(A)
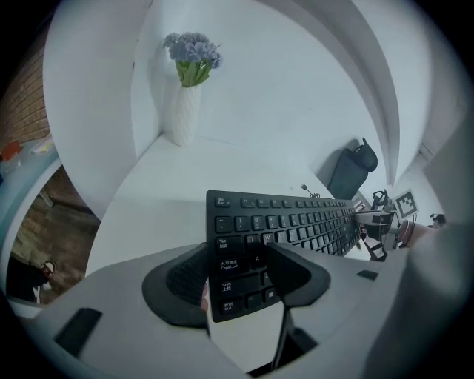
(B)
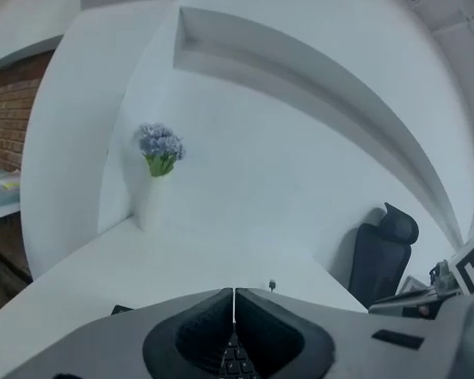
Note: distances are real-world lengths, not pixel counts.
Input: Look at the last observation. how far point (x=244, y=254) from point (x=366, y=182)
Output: roughly 26.8 in
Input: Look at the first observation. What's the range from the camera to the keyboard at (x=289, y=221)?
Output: Roughly 4.9 in from the viewpoint.
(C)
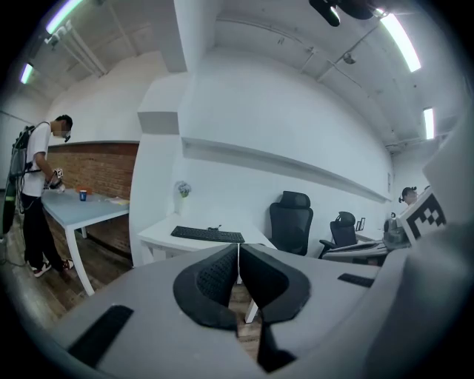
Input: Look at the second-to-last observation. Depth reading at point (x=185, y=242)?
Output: It's 17.3 in away.
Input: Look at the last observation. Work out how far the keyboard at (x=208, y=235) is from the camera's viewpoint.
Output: The keyboard at (x=208, y=235) sits about 25.2 in away.
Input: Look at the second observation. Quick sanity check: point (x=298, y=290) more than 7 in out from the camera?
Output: Yes.
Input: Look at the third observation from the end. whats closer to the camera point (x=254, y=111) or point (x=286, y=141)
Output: Point (x=254, y=111), it seems.
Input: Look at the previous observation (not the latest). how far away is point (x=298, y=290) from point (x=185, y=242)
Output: Around 14.1 in.
